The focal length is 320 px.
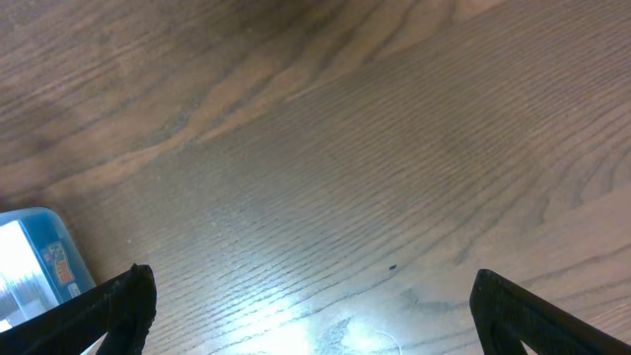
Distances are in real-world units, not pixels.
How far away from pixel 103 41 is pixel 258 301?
9.16 inches

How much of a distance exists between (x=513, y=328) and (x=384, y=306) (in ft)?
0.66

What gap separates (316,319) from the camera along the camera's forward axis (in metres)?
0.26

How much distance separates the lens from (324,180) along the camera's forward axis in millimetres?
254

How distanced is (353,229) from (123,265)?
0.608ft

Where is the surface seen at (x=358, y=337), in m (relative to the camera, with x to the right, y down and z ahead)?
(0.038, 0.135, 0.266)

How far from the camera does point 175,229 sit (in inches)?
9.91

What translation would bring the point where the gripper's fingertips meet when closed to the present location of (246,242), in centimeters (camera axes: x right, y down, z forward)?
(-5.2, 1.8, 16.0)

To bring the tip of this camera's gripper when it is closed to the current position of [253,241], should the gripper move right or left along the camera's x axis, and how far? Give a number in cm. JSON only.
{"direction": "left", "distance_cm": 4.7}

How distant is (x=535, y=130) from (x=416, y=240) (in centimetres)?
13.1

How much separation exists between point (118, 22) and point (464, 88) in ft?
0.88

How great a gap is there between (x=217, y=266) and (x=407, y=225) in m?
0.16

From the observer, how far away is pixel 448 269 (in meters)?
0.26

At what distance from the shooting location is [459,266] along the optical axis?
0.26 m

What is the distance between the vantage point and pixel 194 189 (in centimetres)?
25.0

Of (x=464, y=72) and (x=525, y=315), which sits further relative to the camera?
(x=464, y=72)

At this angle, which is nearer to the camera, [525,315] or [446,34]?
[525,315]

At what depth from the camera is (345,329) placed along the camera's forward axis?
0.870 feet

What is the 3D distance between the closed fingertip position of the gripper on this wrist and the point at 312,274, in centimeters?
17.1

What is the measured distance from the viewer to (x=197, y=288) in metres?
0.26

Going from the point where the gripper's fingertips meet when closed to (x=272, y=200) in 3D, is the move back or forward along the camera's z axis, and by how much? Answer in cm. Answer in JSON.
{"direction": "forward", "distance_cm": 15.8}

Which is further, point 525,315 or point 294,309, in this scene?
point 294,309

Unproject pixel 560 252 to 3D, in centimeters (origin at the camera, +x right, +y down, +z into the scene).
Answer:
(20.9, 6.5, 26.7)

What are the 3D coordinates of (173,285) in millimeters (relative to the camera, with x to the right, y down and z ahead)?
(-112, 88, 256)

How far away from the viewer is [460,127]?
0.25m
